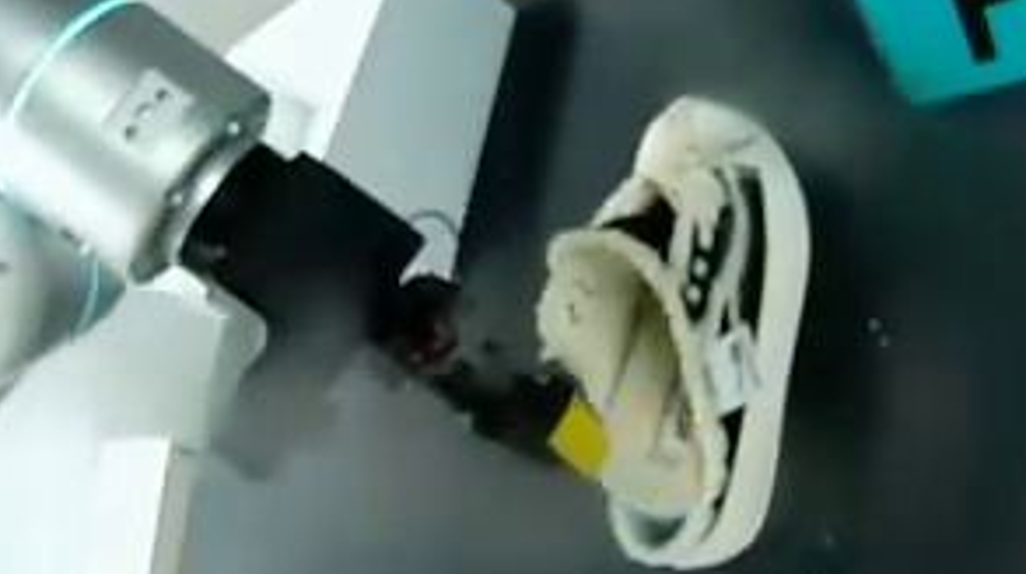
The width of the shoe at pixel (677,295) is 0.131 meters.
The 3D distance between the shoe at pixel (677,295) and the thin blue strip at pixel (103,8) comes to 0.272 meters.
